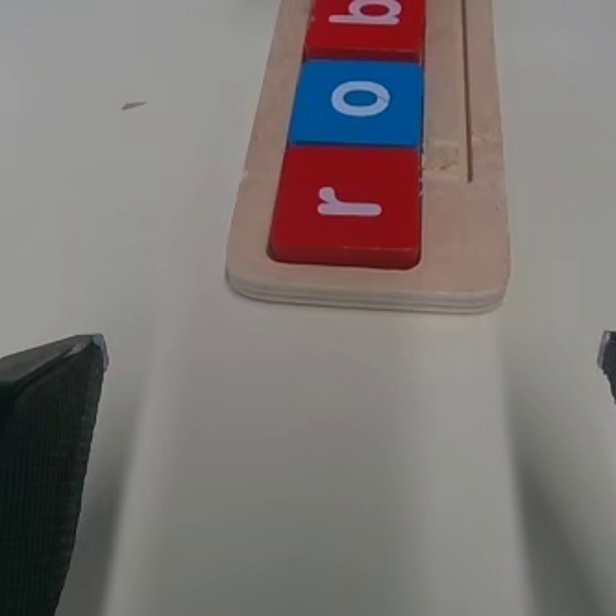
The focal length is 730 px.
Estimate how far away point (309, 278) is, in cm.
16.0
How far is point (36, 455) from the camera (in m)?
0.078
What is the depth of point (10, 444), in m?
0.072
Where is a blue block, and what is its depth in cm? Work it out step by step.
Pixel: (352, 102)
Endpoints: (294, 100), (423, 105)
Size in the image = sqrt((423 - 294)^2 + (105 - 100)^2) = 129 px
Real size ≈ 3.2 cm
Distance from the camera = focal length * real size / size in the image = 730 * 3.2 / 129 = 18.1 cm
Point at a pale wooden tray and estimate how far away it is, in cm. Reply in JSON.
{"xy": [463, 274], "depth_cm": 16.0}
